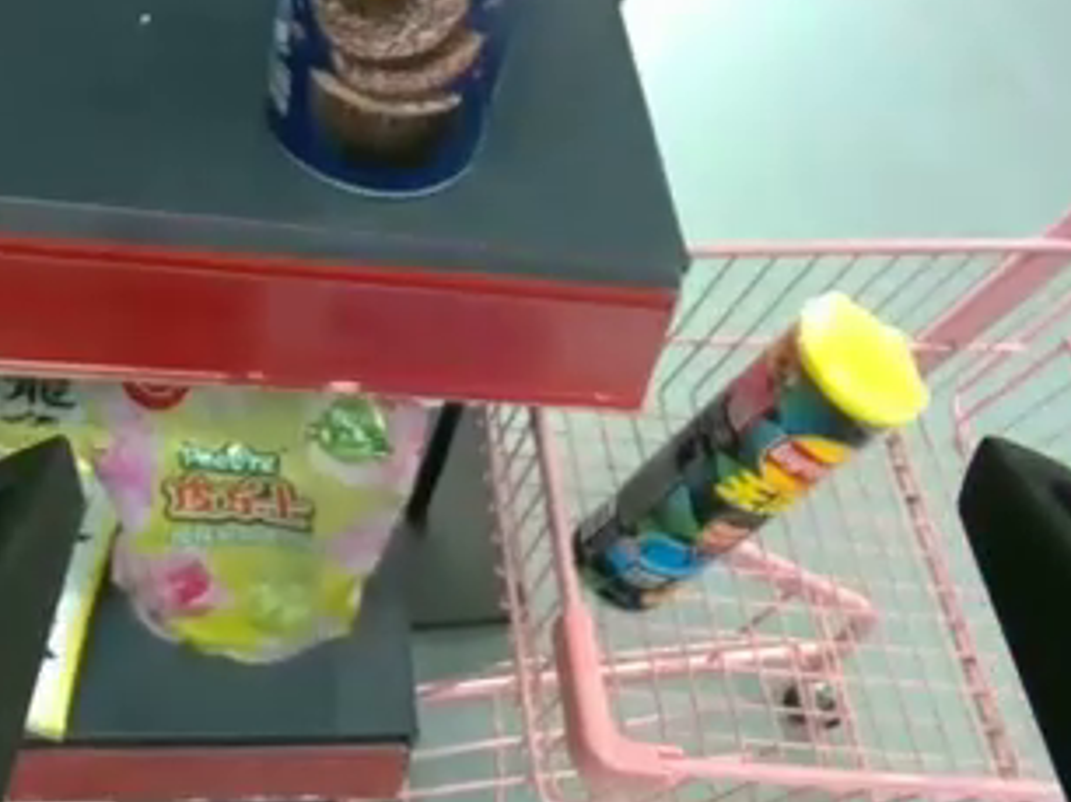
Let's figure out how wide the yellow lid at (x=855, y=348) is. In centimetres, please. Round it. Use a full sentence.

The span of the yellow lid at (x=855, y=348) from edge to edge is 7 cm.

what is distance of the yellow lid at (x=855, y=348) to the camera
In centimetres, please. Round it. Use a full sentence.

The estimated depth of the yellow lid at (x=855, y=348) from the camera is 52 cm.

